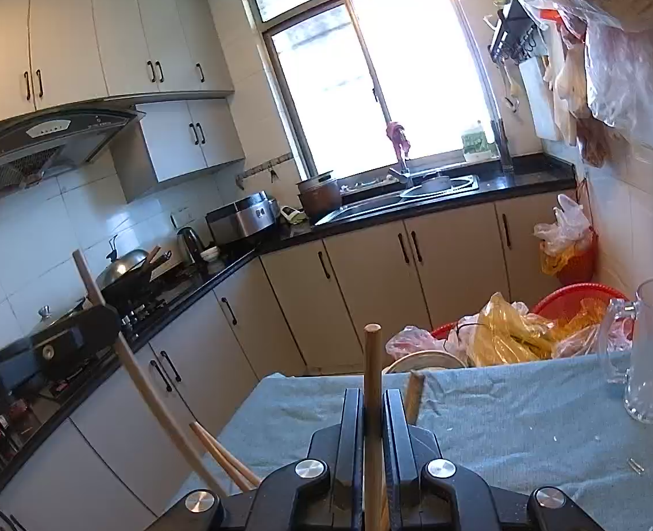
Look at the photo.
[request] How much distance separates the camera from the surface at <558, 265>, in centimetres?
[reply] 96.1 centimetres
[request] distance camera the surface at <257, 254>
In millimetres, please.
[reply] 1678 millimetres
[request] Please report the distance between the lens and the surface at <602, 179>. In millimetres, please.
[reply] 753 millimetres
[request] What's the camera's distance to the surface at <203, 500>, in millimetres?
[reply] 61 millimetres
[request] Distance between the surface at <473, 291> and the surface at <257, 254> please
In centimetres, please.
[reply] 99.8 centimetres
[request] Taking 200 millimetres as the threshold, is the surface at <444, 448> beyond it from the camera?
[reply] Yep
